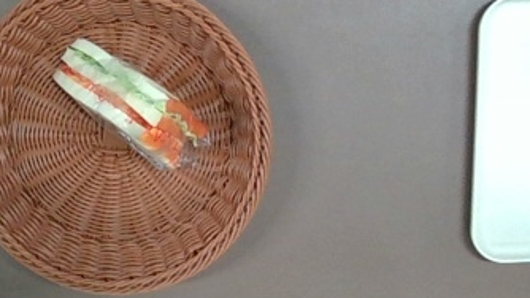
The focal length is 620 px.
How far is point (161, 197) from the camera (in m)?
0.61
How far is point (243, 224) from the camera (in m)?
0.57
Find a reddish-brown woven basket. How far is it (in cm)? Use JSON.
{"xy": [100, 222], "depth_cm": 61.1}
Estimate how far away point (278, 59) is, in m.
0.60
